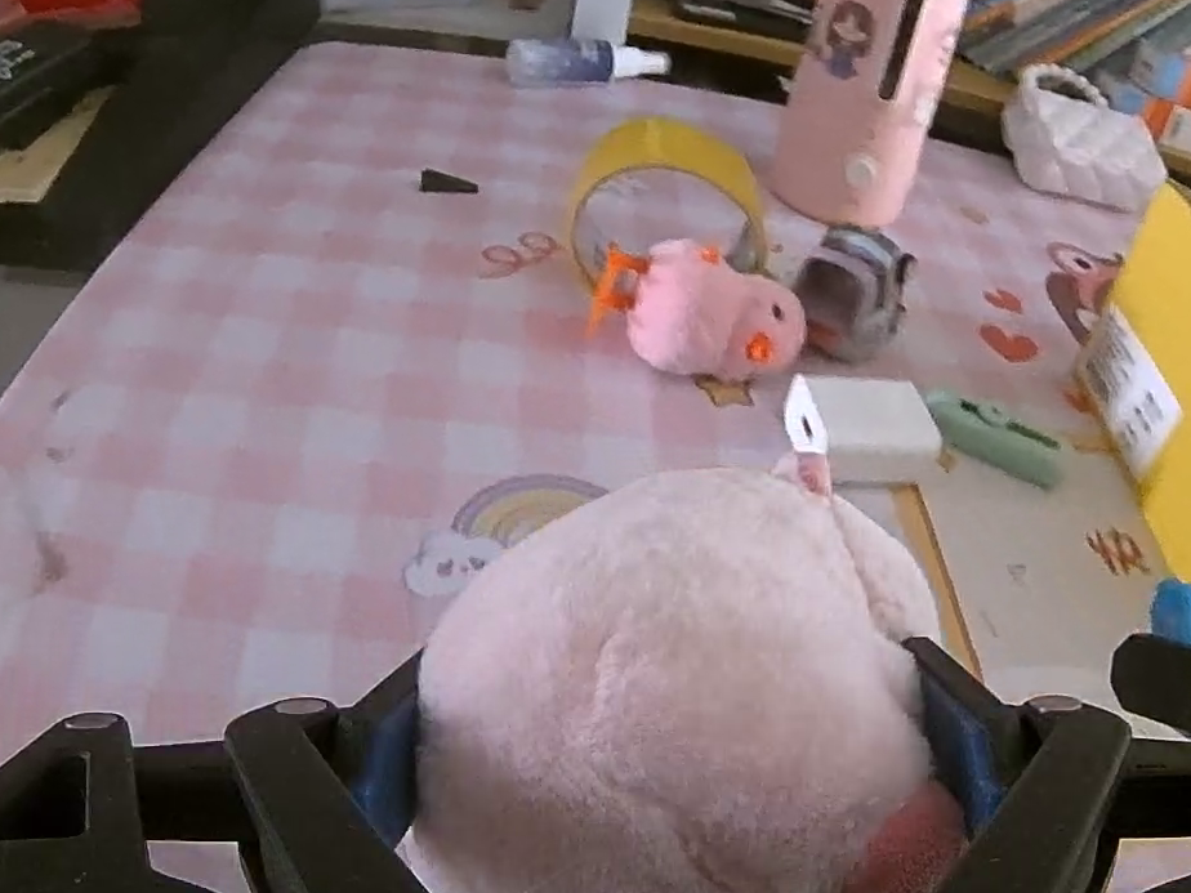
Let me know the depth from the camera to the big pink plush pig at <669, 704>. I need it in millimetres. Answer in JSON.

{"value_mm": 106}

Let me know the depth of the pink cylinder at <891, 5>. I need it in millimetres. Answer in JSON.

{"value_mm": 463}

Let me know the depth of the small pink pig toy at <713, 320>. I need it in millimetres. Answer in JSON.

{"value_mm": 382}

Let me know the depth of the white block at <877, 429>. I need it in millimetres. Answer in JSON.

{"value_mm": 366}

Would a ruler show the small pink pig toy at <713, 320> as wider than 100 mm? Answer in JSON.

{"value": false}

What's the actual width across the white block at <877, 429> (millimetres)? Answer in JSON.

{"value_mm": 43}

